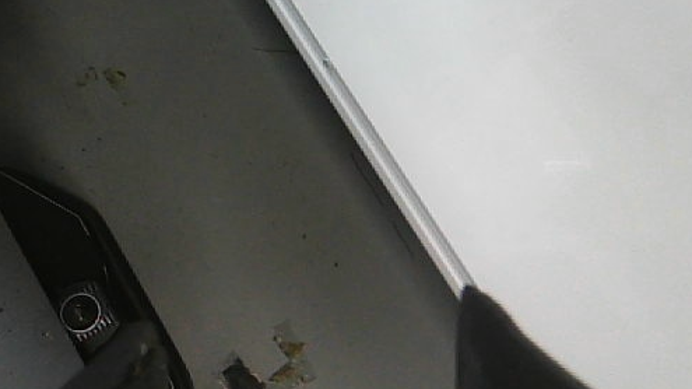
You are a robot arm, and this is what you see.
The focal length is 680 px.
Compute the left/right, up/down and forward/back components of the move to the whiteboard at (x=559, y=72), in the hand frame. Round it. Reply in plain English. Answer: Shift 0.12 m to the right, 0.00 m up and 0.23 m forward.
